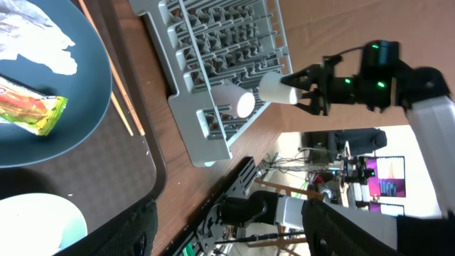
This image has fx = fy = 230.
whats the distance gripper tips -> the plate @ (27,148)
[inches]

11

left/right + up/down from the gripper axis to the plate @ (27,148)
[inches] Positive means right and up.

(-9, -2)

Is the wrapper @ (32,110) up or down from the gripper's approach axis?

down

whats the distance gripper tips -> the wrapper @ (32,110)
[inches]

11

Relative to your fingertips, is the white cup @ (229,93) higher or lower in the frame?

higher

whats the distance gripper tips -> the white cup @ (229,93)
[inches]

16

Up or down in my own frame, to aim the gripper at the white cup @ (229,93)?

down

